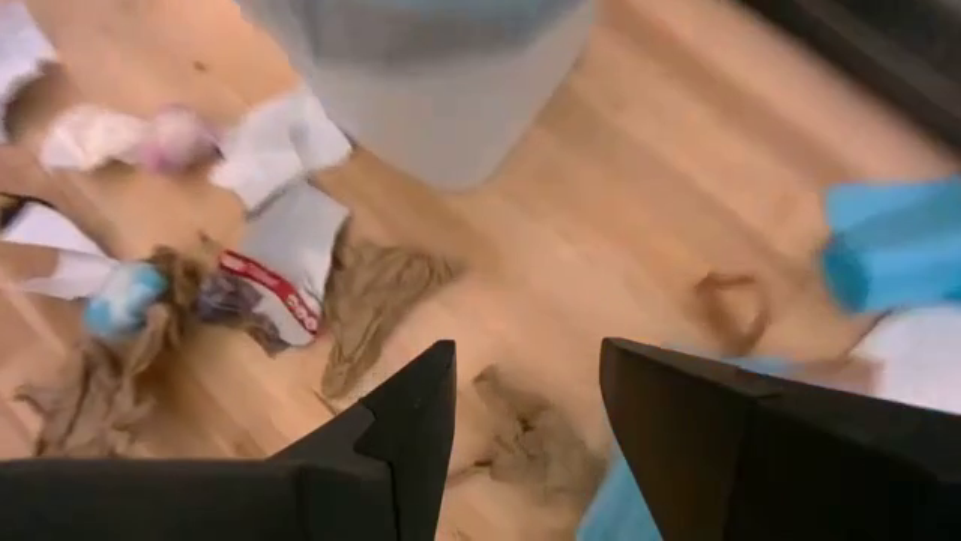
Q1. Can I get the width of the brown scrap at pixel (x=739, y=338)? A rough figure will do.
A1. The brown scrap at pixel (x=739, y=338) is roughly 5 centimeters across.

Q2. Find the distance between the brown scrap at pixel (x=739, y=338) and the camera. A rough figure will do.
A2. In camera coordinates, the brown scrap at pixel (x=739, y=338) has a depth of 33 centimeters.

